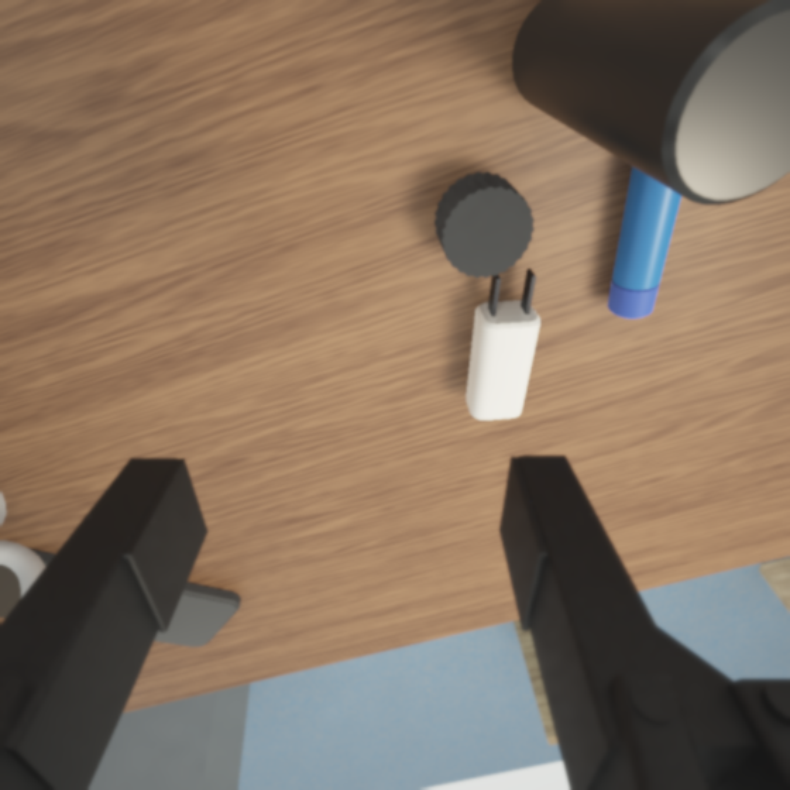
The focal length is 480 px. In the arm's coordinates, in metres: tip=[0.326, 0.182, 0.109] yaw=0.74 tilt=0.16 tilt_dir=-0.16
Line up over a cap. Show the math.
Cap: pixel (483, 225)
Where the gripper would land: (341, 273)
Error right in the image ≈ 0.045 m
Error up in the image ≈ 0.021 m
Image right, in the arm's axes = (cos(yaw), sin(yaw)) = (cos(0.74), sin(0.74)) = (0.738, 0.674)
Image up, in the arm's axes = (-sin(yaw), cos(yaw)) = (-0.674, 0.738)
Move = error right · image right + error up · image up = 0.045 · (0.738, 0.674) + 0.021 · (-0.674, 0.738) = (0.019, 0.046) m
Target = tip + move = (0.326, 0.182) + (0.019, 0.046) = (0.345, 0.228) m
Distance to move = √(0.019² + 0.046²) = 0.050 m
Already lined up (within 0.02 m)? 0.050 ≥ 0.02, so no
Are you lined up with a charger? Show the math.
Charger: pixel (502, 353)
Where the gripper would land: (341, 273)
Error right in the image ≈ 0.058 m
Error up in the image ≈ -0.027 m
Image right, in the arm's axes = (cos(yaw), sin(yaw)) = (cos(0.74), sin(0.74)) = (0.738, 0.674)
Image up, in the arm's axes = (-sin(yaw), cos(yaw)) = (-0.674, 0.738)
Move = error right · image right + error up · image up = 0.058 · (0.738, 0.674) + (-0.027) · (-0.674, 0.738) = (0.061, 0.019) m
Target = tip + move = (0.326, 0.182) + (0.061, 0.019) = (0.387, 0.201) m
Distance to move = √(0.061² + 0.019²) = 0.064 m
Lined up (within 0.02 m)? 0.064 ≥ 0.02, so no
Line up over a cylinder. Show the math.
Cylinder: pixel (667, 86)
Where the gripper would land: (341, 273)
Error right in the image ≈ 0.053 m
Error up in the image ≈ 0.067 m
Image right, in the arm's axes = (cos(yaw), sin(yaw)) = (cos(0.74), sin(0.74)) = (0.738, 0.674)
Image up, in the arm's axes = (-sin(yaw), cos(yaw)) = (-0.674, 0.738)
Move = error right · image right + error up · image up = 0.053 · (0.738, 0.674) + 0.067 · (-0.674, 0.738) = (-0.006, 0.085) m
Target = tip + move = (0.326, 0.182) + (-0.006, 0.085) = (0.320, 0.267) m
Distance to move = √((-0.006)² + 0.085²) = 0.085 m
Already lined up (within 0.02 m)? 0.085 ≥ 0.02, so no
